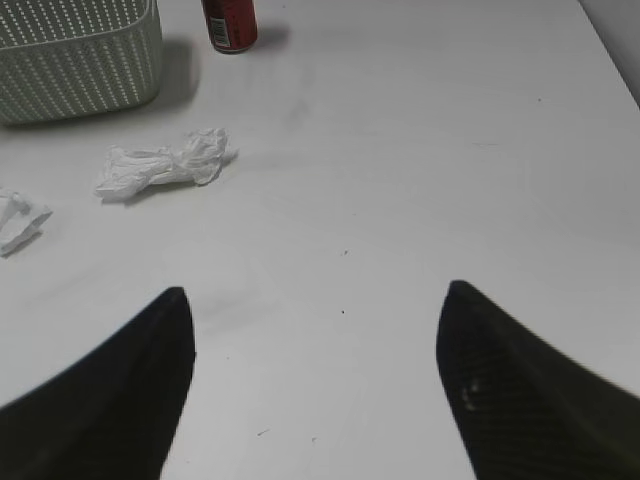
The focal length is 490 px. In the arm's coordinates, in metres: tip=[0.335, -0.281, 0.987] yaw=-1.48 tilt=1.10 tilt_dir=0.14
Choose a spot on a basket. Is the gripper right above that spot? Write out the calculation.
Basket: pixel (74, 55)
Spot straight below the gripper: below the image
Offset right in the image: about -0.217 m
Offset up in the image: about 0.327 m
Image right, in the arm's axes = (cos(yaw), sin(yaw)) = (cos(-1.48), sin(-1.48)) = (0.091, -0.996)
Image up, in the arm's axes = (-sin(yaw), cos(yaw)) = (0.996, 0.091)
Move = offset right * image right + offset up * image up = -0.217 * (0.091, -0.996) + 0.327 * (0.996, 0.091) = (0.306, 0.246) m
New position = tip + move = (0.335, -0.281) + (0.306, 0.246) = (0.641, -0.035) m
Length of the move = sqrt(0.306^2 + 0.246^2) = 0.393 m
Lined up (within 0.02 m)? 0.393 >= 0.02, so no
